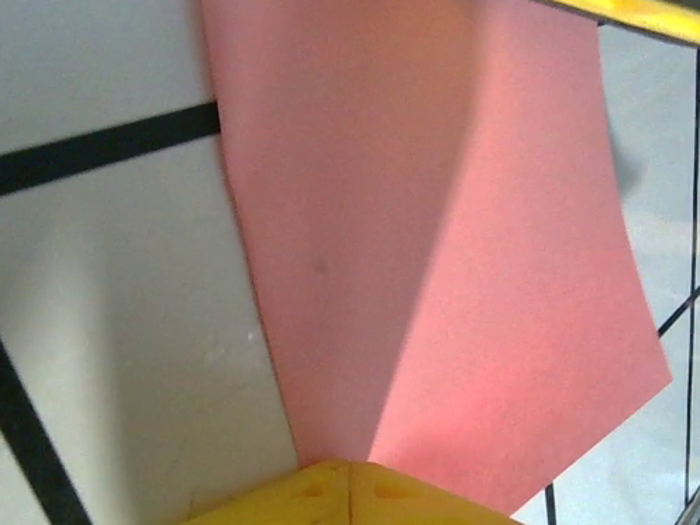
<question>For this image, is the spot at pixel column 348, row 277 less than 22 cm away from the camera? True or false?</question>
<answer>true</answer>
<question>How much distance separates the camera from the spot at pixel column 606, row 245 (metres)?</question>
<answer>0.148 m</answer>
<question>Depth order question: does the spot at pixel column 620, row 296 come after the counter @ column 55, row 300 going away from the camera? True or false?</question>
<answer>true</answer>
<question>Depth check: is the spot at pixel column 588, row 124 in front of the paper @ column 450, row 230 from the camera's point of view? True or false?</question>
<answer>false</answer>
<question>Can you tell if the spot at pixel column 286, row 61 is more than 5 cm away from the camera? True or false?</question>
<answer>true</answer>
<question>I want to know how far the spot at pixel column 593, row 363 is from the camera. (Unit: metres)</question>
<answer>0.152 m</answer>
